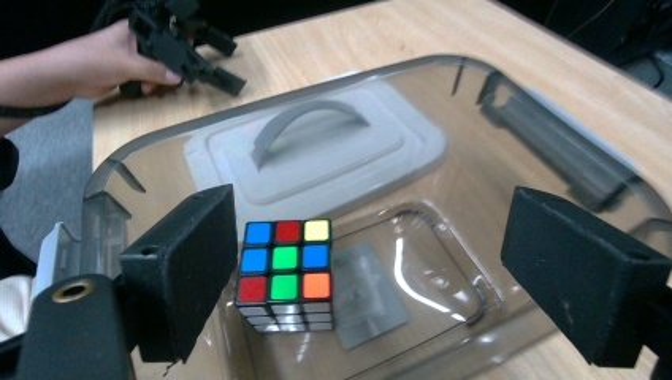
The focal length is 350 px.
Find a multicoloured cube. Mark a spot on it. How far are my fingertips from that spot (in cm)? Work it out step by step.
Where the fingertips would meet: pixel (362, 209), depth ≈ 11.2 cm
Multicoloured cube: pixel (282, 292), depth ≈ 19.7 cm
Ahead = object depth - fingertip depth = 19.7 - 11.2 = 8.5 cm
Right of the fingertips ≈ -3.9 cm
Down from the fingertips ≈ 5.2 cm
Straight-line distance = √(ahead² + right² + down²) = √(8.5² + (-3.9)² + 5.2²) = 10.7 cm
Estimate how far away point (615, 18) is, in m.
1.18
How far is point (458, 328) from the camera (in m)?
0.24
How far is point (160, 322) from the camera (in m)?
0.06
